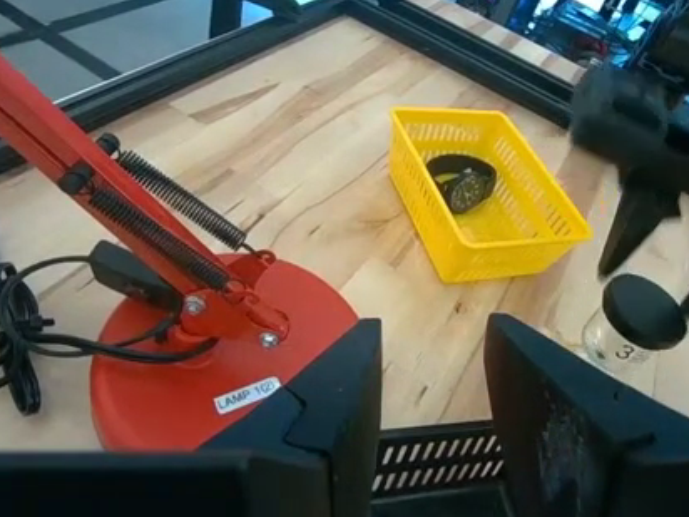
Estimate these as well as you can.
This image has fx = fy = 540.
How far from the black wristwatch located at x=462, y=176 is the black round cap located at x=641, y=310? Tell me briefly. Just about 0.189 metres.
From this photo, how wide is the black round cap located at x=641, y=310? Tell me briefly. The black round cap located at x=641, y=310: about 0.044 metres.
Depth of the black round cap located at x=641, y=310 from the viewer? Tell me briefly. Maybe 0.284 metres.
